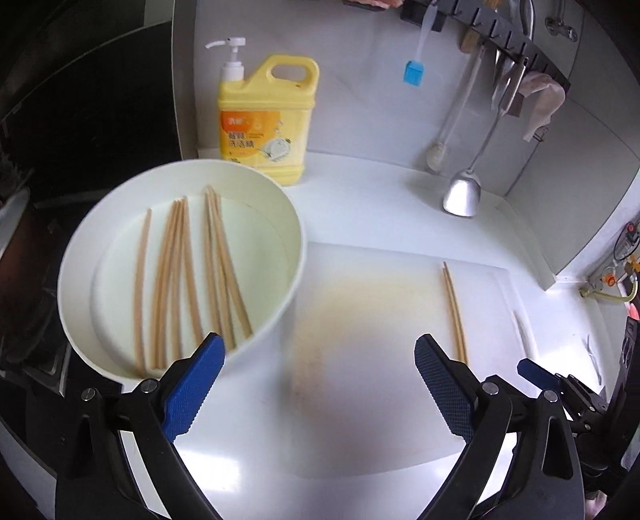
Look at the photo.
point <312, 431> range from camera (inches): 7.5
the blue brush located at <414, 72> observed depth (inches): 9.9
the metal spatula located at <461, 196> depth (inches): 16.3
